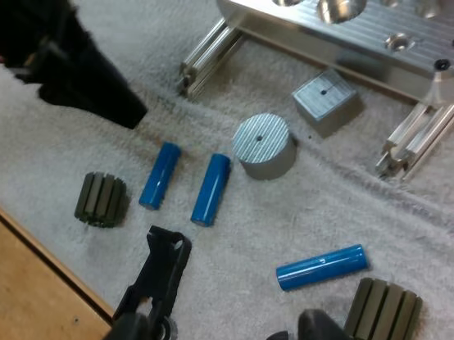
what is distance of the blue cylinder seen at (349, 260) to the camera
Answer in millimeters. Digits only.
357
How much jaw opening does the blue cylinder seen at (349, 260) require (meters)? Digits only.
0.018
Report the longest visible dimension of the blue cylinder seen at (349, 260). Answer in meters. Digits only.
0.064
